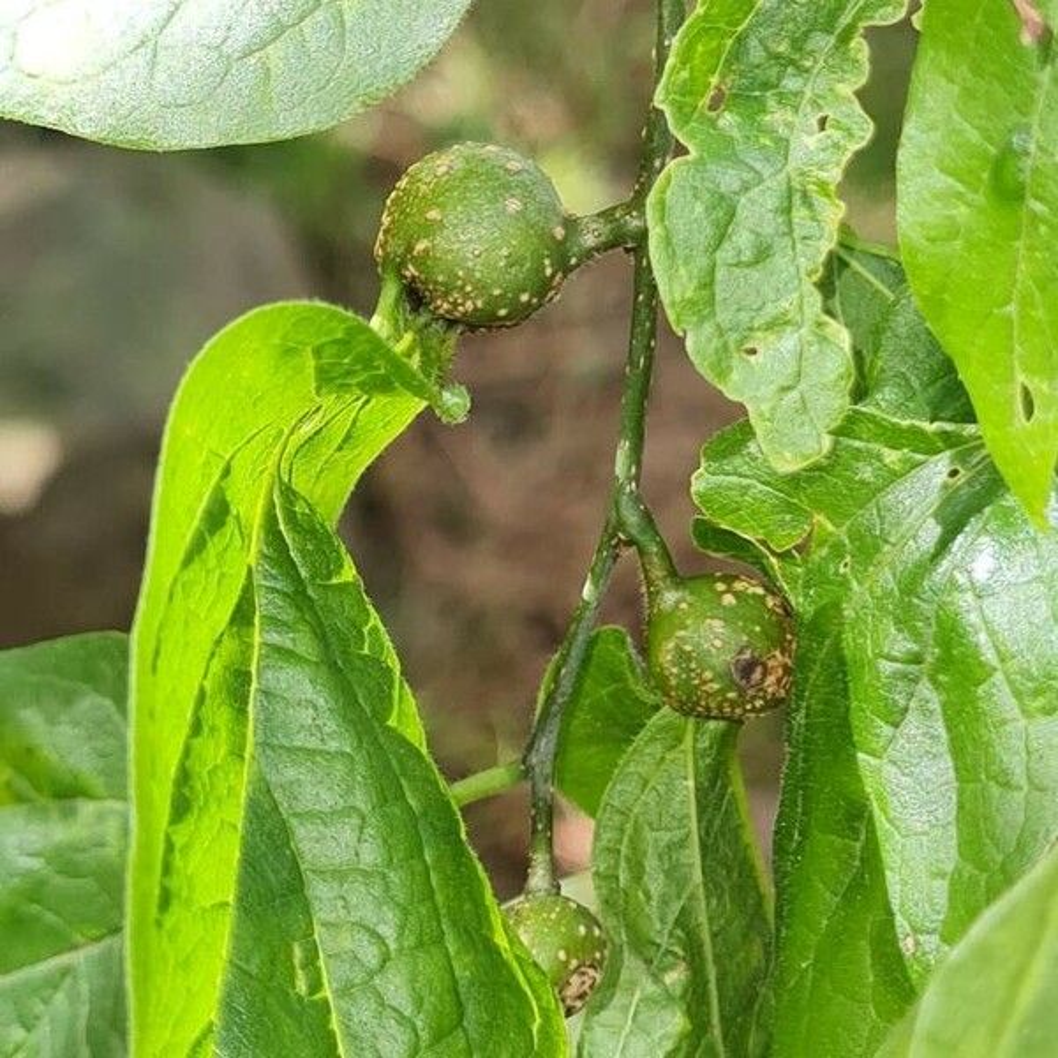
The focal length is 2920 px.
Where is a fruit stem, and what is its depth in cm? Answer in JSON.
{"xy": [646, 543], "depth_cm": 25.4}
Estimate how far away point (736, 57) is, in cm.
23.6
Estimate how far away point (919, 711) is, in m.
0.24
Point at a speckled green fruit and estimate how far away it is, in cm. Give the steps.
Pixel: (476, 235)
Edges: (394, 189), (561, 281)
Size in pixels = √((561 − 394)² + (281 − 189)²) = 191 px
True size ≈ 1.6 cm
Depth = focal length × true size ÷ size in pixels = 2920 × 1.6 ÷ 191 = 24.5 cm
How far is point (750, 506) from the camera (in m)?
0.25
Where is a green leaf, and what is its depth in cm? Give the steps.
Pixel: (293, 737)
Edges: (251, 314), (330, 1055)
Size in pixels = √((330 − 251)² + (1055 − 314)²) = 745 px
True size ≈ 5.8 cm
Depth = focal length × true size ÷ size in pixels = 2920 × 5.8 ÷ 745 = 22.7 cm
